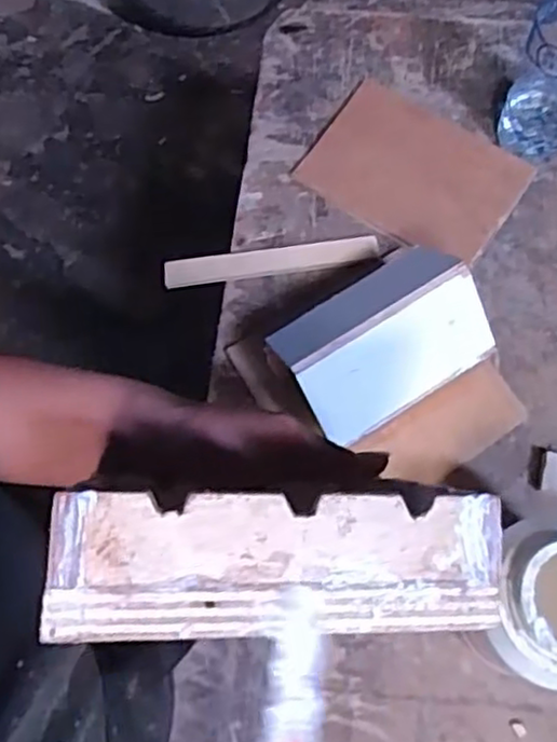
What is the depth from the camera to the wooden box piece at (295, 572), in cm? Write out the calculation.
Edge pixels: (46, 566), (501, 566)
Actual size across the line of sight ≈ 16.0 cm
Size in pixels = 501 - 46 = 455 px
Focal length ≈ 730 px
Depth = focal length × actual size / size in pixels = 730 × 16.0 / 455 = 25.7 cm
